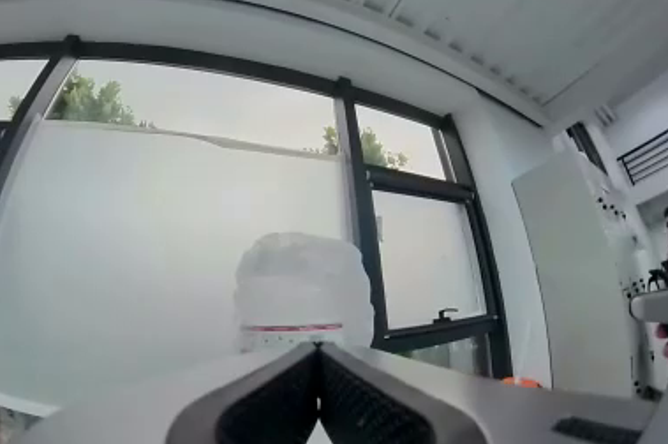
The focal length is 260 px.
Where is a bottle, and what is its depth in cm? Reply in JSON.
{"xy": [300, 289], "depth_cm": 42.1}
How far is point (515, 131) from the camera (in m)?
1.690
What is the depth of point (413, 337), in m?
1.091
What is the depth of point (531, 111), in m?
1.843
